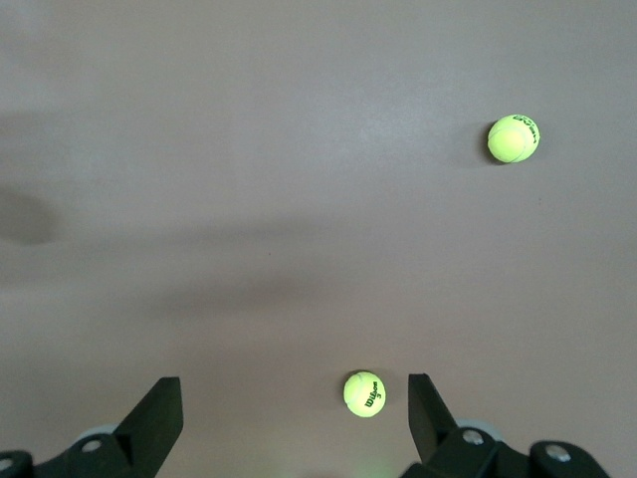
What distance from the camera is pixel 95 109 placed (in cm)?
58.3

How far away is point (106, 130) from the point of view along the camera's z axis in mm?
589

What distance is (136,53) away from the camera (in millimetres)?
566

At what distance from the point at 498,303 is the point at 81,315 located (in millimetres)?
702

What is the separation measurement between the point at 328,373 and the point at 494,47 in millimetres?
574

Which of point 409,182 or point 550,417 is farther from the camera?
point 550,417

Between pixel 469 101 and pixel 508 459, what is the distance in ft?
1.857

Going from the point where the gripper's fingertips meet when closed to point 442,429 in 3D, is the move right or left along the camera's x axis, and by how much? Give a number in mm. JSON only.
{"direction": "right", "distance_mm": 47}

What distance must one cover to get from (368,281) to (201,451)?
442mm

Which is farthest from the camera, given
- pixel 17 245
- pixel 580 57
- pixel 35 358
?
pixel 35 358

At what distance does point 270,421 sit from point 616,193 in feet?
2.246

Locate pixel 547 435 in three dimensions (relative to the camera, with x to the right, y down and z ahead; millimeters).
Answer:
(404, 347, 679)

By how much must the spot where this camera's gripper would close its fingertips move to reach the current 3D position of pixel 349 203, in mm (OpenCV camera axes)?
(56, -118, 441)

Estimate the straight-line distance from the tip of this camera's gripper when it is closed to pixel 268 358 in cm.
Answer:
52.3

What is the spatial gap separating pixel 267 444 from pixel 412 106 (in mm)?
629

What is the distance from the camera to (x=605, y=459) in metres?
0.685

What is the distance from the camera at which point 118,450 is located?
10.3cm

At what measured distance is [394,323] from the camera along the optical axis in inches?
25.31

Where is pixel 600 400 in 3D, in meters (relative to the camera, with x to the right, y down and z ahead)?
(0.486, 0.279, 0.663)

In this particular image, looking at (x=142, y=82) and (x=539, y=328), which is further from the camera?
(x=539, y=328)

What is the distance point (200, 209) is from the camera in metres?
0.611

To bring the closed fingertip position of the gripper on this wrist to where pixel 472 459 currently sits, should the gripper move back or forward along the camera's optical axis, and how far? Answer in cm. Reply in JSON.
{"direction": "back", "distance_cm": 6.8}

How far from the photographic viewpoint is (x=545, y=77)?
56.2cm

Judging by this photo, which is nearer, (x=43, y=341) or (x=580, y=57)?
(x=580, y=57)

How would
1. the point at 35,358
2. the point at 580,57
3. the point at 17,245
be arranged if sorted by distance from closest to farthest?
the point at 580,57 < the point at 17,245 < the point at 35,358

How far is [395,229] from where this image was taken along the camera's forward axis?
61.1 centimetres

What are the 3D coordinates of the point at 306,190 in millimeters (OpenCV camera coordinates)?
(-23, -78, 602)
